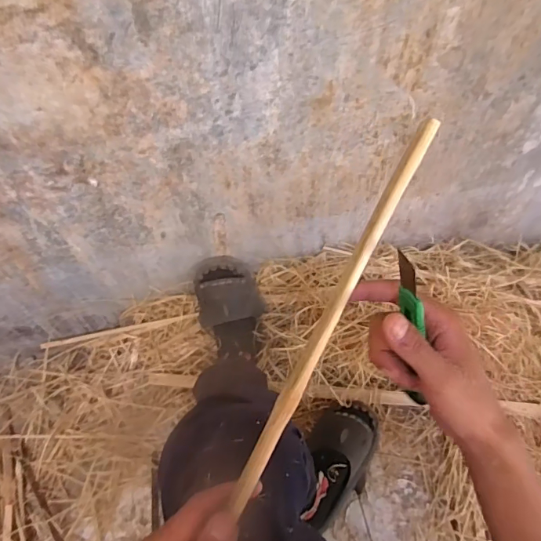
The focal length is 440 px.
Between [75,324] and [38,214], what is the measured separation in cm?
36.2

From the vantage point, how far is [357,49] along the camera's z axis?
0.61m

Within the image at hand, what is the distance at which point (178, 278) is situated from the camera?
0.94 metres

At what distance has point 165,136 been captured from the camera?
664mm

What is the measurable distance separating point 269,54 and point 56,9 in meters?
0.26

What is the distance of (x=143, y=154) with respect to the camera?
2.234 ft

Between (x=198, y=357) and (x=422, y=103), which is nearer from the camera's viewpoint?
(x=422, y=103)

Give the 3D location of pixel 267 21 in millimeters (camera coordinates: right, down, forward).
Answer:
(-3, -316, 558)

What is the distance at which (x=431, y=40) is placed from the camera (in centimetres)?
62.6

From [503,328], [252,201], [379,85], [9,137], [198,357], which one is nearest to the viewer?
[9,137]

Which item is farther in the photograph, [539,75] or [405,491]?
[405,491]

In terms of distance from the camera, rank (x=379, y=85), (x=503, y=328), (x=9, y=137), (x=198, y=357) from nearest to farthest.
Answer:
(x=9, y=137) < (x=379, y=85) < (x=503, y=328) < (x=198, y=357)

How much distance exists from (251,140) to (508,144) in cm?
49.8

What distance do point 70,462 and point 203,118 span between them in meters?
0.79

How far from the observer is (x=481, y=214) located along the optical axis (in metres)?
1.00

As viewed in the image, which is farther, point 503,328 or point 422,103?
point 503,328

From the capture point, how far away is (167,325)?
103.2 centimetres

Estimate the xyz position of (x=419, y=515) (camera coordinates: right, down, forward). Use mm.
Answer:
(303, 497, 891)

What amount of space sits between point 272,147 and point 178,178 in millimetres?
165

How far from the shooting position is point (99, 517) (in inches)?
35.34

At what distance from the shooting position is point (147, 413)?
1.01m

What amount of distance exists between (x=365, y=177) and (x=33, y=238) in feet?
2.02

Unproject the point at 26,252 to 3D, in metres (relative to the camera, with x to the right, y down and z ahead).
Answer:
(-0.448, -0.032, 0.806)
